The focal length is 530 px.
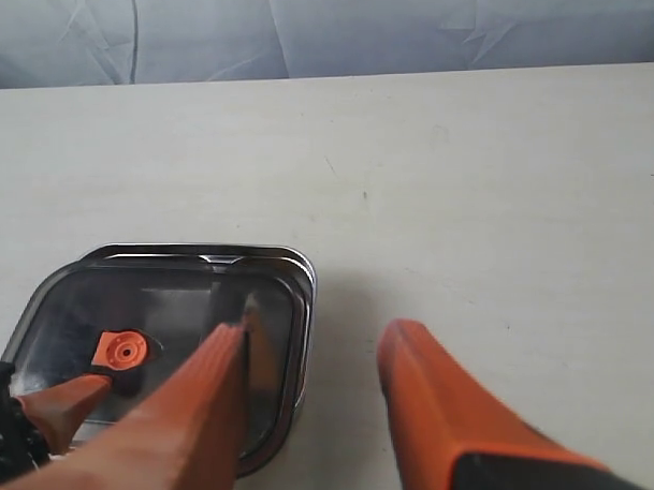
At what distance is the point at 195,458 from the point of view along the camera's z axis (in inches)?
2.94

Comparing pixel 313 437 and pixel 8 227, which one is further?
pixel 8 227

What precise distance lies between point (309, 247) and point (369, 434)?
180 mm

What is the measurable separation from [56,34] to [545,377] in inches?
28.84

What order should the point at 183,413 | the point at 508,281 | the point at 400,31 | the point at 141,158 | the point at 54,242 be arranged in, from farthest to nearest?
1. the point at 400,31
2. the point at 141,158
3. the point at 54,242
4. the point at 508,281
5. the point at 183,413

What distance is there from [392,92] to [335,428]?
37.8 centimetres

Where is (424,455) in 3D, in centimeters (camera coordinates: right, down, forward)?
(1.6, 3.5, 9.1)

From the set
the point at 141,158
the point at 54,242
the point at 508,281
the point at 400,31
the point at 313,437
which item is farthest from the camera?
the point at 400,31

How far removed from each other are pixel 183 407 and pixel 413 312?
1.315 feet

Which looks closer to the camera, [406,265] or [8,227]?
[406,265]

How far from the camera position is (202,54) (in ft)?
2.375

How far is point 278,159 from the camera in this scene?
1.898 ft

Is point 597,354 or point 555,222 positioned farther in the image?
point 555,222

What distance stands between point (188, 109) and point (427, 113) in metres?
0.286

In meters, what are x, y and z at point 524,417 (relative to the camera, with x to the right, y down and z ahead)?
(0.150, 0.131, 0.415)

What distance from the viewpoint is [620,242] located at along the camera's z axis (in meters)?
0.480

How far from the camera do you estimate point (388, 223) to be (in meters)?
0.519

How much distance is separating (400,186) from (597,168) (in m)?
0.192

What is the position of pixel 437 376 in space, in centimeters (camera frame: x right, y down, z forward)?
(1.9, 2.3, 9.2)

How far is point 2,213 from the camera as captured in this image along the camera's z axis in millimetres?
583

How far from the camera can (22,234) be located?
566mm

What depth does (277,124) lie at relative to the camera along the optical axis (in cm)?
60.6

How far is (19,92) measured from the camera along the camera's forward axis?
0.690m
